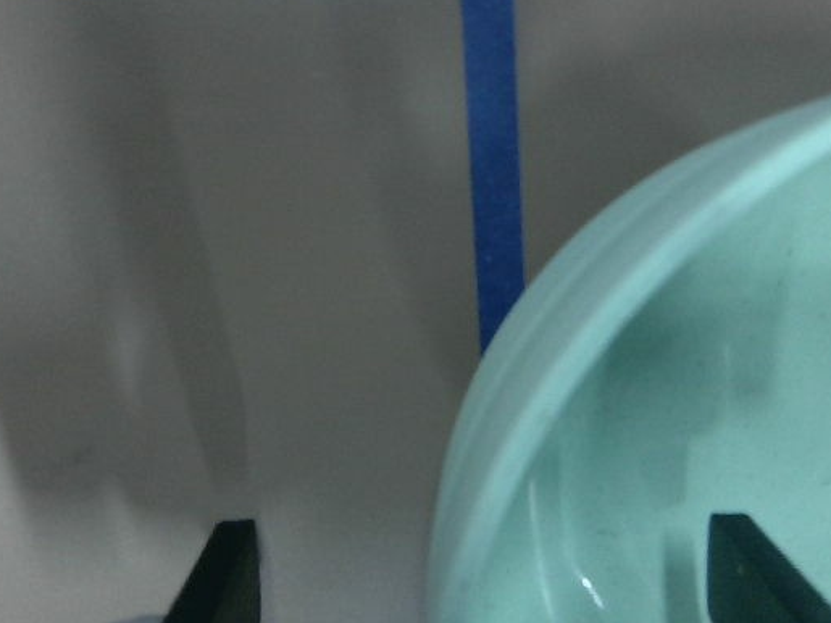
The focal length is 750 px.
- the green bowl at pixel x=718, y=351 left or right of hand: right
